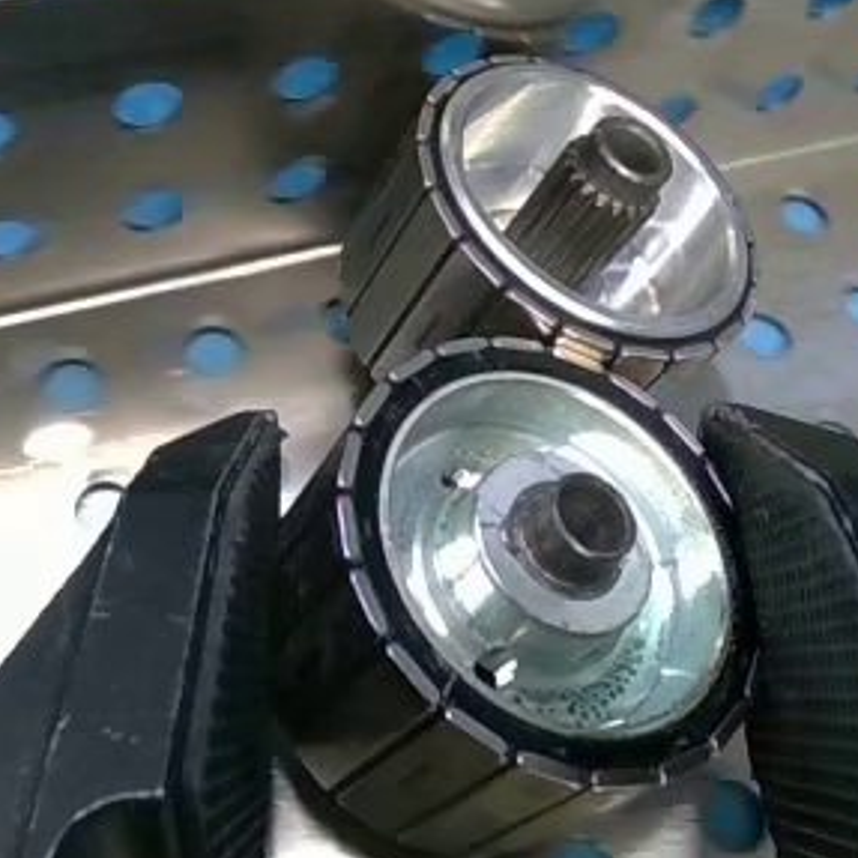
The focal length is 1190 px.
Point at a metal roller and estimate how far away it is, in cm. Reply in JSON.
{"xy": [515, 647], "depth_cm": 8.2}
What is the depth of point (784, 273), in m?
0.139
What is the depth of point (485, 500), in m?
0.086
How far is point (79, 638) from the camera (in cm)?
6.9
